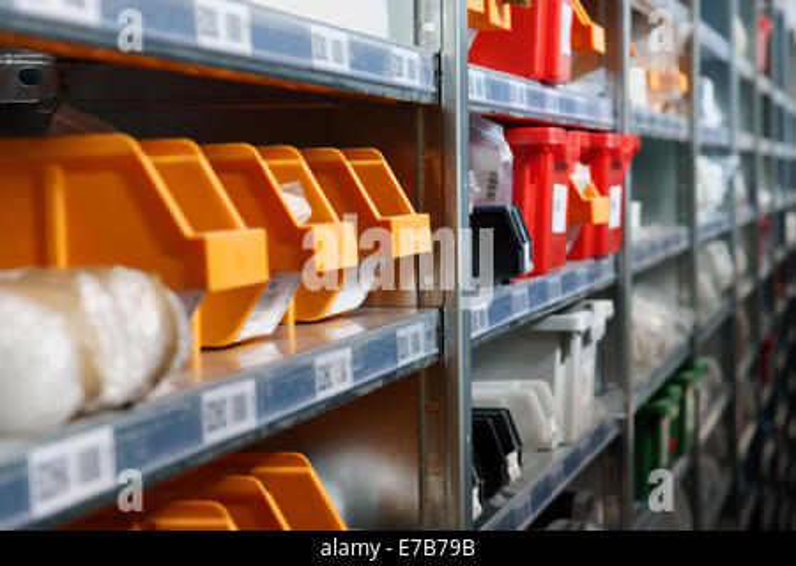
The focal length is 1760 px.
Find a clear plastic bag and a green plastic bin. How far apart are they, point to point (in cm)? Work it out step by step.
Clear plastic bag: pixel (490, 163), depth ≈ 285.7 cm
Green plastic bin: pixel (651, 441), depth ≈ 397.2 cm
Gap across the image ≈ 69.5 cm
Depth gap = 397.2 − 285.7 = 111.5 cm
Total distance = √(gap across the image² + depth gap²) = √(69.5² + 111.5²) = 131.4 cm
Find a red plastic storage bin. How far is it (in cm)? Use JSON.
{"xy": [543, 190], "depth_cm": 302.1}
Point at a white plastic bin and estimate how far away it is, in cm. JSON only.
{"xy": [570, 361], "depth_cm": 325.5}
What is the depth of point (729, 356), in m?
5.42
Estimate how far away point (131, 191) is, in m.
1.95
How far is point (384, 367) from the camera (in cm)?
230.9
